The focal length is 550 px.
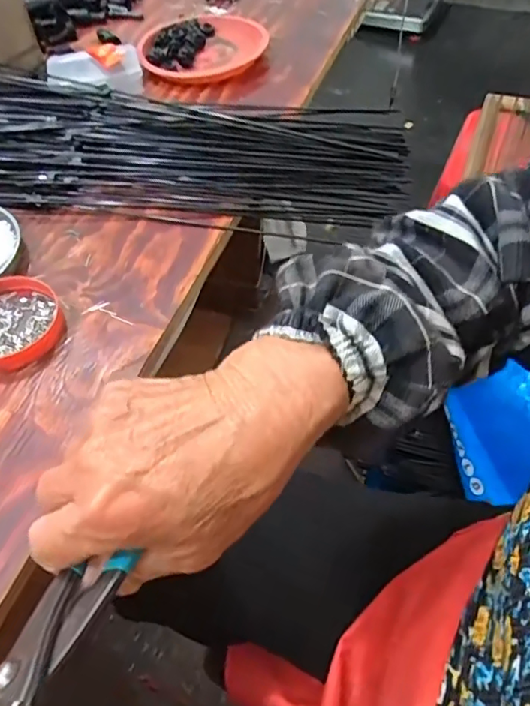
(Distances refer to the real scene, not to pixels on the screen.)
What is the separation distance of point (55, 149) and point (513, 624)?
0.521 meters

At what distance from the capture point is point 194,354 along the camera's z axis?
1.196 metres

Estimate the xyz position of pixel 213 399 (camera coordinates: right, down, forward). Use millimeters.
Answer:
(-21, 19, 228)

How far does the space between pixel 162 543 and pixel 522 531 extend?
0.159 m

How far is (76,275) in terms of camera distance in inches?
17.79

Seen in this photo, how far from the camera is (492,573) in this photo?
0.940 feet

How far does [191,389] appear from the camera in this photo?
233 mm

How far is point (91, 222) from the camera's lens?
0.494 m

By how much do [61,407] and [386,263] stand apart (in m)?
0.238

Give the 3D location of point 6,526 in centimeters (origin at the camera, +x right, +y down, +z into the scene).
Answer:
(-15.2, 10.2, 31.7)

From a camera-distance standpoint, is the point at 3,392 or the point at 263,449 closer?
the point at 263,449

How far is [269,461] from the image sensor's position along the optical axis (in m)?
0.216

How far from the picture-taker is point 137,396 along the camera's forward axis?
232 mm

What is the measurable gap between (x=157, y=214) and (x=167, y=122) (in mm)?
120

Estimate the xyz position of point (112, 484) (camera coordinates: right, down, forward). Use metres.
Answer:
(-0.056, 0.048, 0.200)

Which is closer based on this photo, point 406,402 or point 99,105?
point 406,402

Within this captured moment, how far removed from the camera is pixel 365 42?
2.292 metres

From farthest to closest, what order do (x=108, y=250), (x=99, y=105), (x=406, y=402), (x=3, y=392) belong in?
(x=99, y=105)
(x=108, y=250)
(x=3, y=392)
(x=406, y=402)

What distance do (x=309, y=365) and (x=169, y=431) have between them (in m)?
0.066

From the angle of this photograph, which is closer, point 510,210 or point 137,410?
point 137,410

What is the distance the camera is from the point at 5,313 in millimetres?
423

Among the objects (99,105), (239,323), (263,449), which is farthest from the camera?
(239,323)

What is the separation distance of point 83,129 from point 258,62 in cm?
22.5
